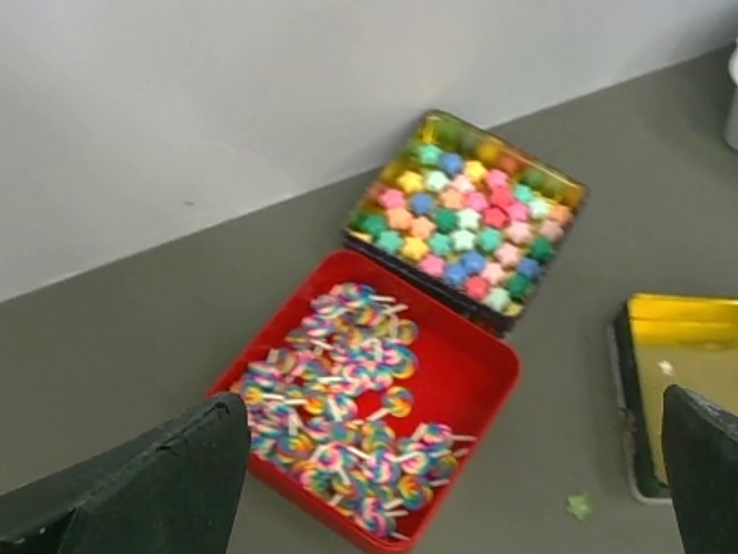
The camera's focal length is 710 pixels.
Input: Distance of pixel 90,542 from the lens?
Output: The camera is separated from pixel 90,542 by 89 mm.
Input: Pixel 416,365 is how far from the camera?
Output: The photo places pixel 416,365 at a depth of 601 mm.
Input: Tell me the distance from the viewpoint to pixel 341,299.
Output: The depth of pixel 341,299 is 618 mm.
Input: How far does pixel 523,159 lie from the point of view of this shot?
Output: From the viewpoint of this photo, pixel 523,159 is 678 mm away.
Input: distance from camera to pixel 416,305?
Output: The camera sees pixel 416,305 at a depth of 605 mm.
Input: dist pixel 492,403 to pixel 416,365?
Output: Pixel 492,403 and pixel 416,365 sit about 72 mm from each other.
